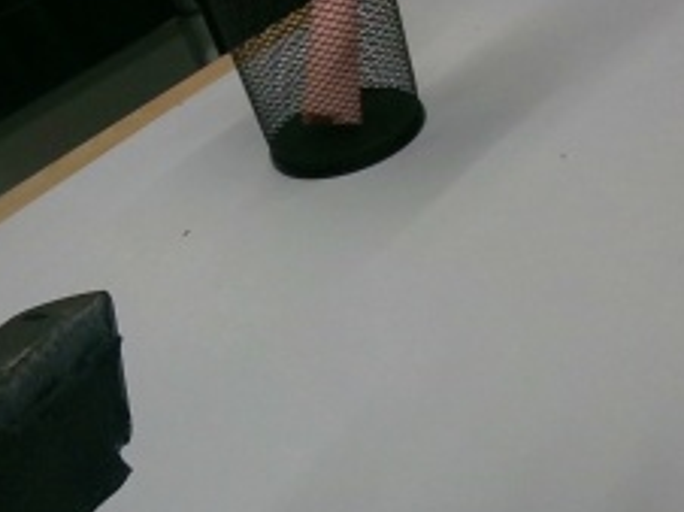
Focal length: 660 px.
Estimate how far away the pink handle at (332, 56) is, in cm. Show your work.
True span: about 2.3 cm
Edges: (307, 56), (358, 56)
Apparent span = 358 - 307 = 51 px
Distance from the camera = focal length * true span / apparent span = 660 * 2.3 / 51 = 29.8 cm
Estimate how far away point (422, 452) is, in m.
0.190
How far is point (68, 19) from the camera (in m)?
1.647
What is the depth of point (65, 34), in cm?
165.2
